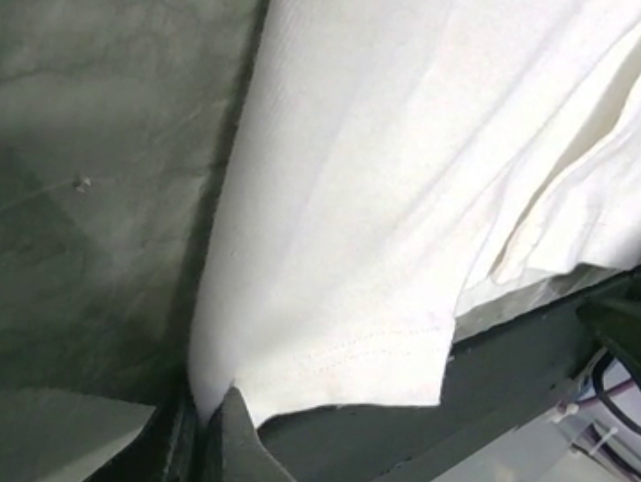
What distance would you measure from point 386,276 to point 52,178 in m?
0.088

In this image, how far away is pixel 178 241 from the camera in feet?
0.371

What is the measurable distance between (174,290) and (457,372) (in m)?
0.173

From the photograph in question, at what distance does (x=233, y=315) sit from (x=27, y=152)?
0.055m

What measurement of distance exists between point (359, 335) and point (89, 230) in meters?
0.084

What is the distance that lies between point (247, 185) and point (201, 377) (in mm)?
44

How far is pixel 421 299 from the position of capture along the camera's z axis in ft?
0.569

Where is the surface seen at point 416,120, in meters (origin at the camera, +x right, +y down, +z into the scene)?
(0.017, -0.022, 0.133)

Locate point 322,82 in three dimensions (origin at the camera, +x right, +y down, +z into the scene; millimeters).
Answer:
(0, -24, 109)

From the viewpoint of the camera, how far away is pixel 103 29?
8.1 centimetres

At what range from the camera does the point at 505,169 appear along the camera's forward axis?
0.172 metres

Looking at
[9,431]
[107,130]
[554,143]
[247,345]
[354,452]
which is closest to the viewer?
[107,130]

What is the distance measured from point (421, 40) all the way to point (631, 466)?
0.815m

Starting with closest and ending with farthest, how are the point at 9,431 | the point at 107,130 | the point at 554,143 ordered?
the point at 107,130
the point at 9,431
the point at 554,143

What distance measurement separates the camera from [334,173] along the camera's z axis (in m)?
0.125

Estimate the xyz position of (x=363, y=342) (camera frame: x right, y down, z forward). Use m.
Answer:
(0.010, 0.024, 0.168)

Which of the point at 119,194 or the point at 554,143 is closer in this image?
the point at 119,194

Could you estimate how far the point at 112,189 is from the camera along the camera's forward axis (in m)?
0.096

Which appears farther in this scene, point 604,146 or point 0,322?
point 604,146

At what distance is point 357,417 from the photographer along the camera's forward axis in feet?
0.742

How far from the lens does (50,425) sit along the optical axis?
0.119 metres

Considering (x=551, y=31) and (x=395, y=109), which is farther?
(x=551, y=31)

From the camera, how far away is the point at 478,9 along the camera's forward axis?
12.7 centimetres
